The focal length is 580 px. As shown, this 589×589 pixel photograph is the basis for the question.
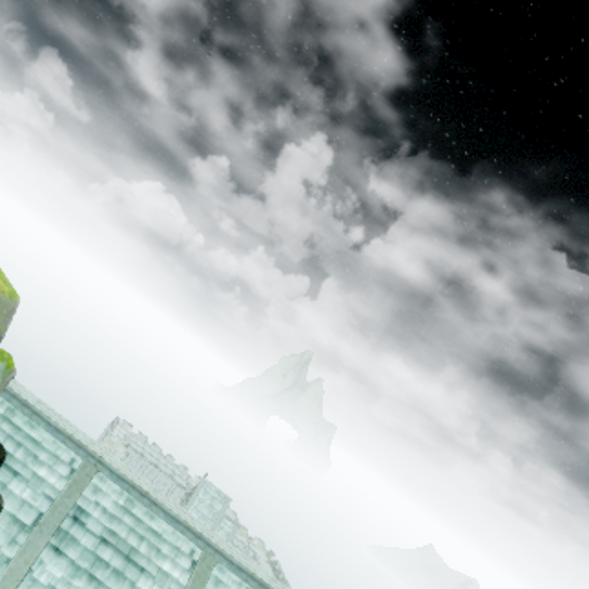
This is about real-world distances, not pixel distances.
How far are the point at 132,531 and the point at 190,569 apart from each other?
2.75 m

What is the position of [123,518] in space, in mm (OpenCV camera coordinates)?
(-6879, 8768, 22472)

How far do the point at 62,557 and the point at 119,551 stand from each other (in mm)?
2144

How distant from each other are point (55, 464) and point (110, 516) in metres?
2.96

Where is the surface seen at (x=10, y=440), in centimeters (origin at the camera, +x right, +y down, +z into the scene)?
(-1117, 568, 2151)

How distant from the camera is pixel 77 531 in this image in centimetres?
2124

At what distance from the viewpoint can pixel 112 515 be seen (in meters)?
22.3

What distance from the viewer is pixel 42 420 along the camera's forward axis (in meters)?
22.5

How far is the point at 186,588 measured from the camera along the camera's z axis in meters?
22.4

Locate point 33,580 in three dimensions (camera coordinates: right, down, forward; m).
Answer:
(-9.18, 9.95, 19.57)

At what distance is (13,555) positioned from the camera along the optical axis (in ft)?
64.3

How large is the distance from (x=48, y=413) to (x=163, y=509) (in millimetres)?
6084

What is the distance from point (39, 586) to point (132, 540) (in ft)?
12.3

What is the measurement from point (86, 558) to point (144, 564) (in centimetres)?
229

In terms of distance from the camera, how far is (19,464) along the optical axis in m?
21.3

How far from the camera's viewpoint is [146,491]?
23448 mm

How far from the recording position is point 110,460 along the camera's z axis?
2325cm

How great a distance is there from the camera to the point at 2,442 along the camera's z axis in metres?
21.3
